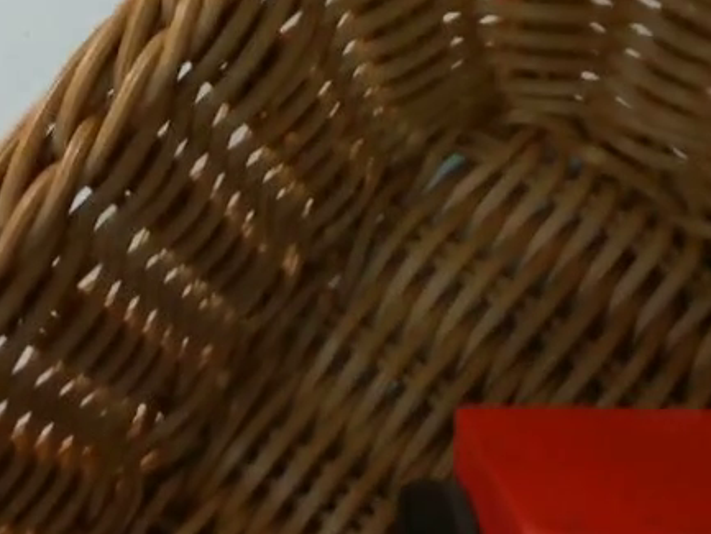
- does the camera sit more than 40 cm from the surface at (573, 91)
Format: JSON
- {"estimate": false}
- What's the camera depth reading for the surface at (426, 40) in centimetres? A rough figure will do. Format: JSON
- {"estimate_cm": 17}
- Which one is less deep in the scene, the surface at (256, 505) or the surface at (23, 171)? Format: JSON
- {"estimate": "surface at (23, 171)"}
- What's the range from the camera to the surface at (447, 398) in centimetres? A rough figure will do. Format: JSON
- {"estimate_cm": 17}
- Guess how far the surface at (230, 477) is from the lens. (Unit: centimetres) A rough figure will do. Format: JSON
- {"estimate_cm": 17}
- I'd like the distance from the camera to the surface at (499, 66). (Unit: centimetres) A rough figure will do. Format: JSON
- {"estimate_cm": 18}
